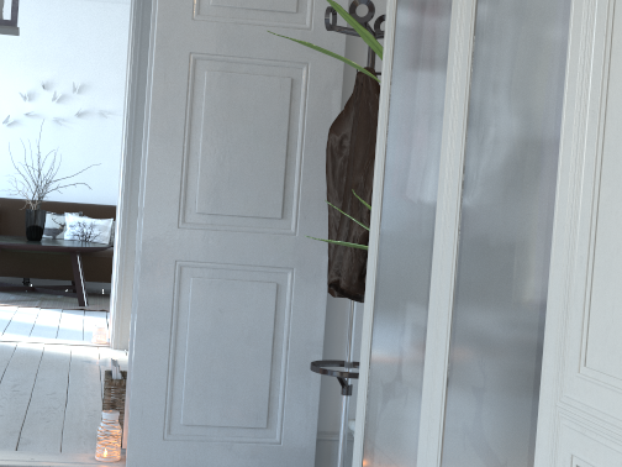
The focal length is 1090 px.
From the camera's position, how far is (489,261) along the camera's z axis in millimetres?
3929

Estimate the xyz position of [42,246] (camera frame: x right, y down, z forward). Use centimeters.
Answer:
(-216, 10, 869)

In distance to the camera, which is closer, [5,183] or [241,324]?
[241,324]

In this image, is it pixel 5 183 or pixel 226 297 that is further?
pixel 5 183

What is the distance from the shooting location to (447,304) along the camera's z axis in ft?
5.92

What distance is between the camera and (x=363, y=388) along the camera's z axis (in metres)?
2.28

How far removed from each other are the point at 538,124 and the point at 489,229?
0.49 meters

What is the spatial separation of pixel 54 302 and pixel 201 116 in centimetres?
576

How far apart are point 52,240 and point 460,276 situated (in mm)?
6255

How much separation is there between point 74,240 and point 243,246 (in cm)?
639

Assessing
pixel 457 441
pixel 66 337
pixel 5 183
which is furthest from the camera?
pixel 5 183

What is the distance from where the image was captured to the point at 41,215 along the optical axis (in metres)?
9.24

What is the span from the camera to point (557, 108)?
12.2 ft

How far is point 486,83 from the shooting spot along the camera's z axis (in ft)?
12.9

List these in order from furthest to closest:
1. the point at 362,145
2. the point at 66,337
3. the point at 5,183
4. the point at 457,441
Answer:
the point at 5,183 → the point at 66,337 → the point at 457,441 → the point at 362,145

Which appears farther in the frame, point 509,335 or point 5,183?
point 5,183

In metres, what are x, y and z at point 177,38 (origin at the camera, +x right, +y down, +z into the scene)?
(-0.46, -0.67, 3.73)

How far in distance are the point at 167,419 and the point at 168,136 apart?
98 cm

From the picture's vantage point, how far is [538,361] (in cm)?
373

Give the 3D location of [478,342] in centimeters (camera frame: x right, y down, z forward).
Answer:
(58, 38, 384)

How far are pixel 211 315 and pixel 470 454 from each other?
986 mm

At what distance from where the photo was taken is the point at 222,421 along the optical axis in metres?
3.82

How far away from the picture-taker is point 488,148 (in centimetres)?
382
